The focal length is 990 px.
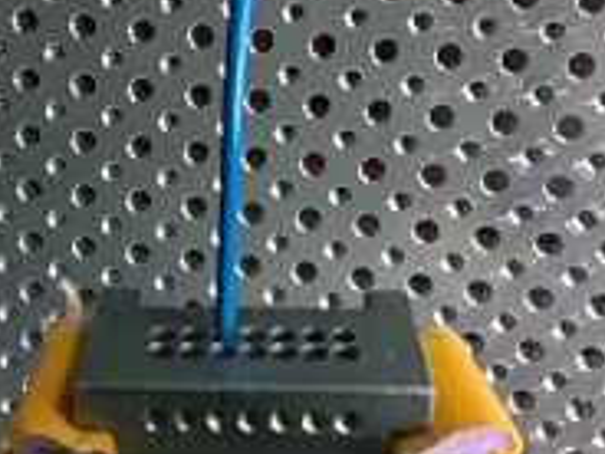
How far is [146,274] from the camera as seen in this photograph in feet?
1.163

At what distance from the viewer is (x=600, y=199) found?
32.9 cm

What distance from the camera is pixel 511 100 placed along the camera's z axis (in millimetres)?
320

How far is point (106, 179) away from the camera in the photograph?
342 millimetres

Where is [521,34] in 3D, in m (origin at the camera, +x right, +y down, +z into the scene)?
(0.068, -0.060, 0.312)

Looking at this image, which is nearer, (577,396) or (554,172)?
(554,172)

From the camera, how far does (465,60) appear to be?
316mm

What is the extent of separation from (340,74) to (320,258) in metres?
0.065

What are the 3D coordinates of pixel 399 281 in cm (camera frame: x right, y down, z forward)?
(3.4, 1.9, 34.6)

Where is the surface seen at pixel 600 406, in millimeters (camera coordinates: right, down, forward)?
(104, 63, 356)

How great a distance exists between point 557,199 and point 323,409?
0.764ft

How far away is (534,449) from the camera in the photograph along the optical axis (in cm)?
36.5

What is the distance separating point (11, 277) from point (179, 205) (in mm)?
72

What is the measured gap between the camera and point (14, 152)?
0.342 m

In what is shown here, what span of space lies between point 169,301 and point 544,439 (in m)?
0.143

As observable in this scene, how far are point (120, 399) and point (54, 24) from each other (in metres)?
0.236

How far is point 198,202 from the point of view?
13.70 inches

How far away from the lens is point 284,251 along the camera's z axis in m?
0.346

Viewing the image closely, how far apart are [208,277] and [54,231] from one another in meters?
0.058

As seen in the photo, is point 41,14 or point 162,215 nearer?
point 41,14
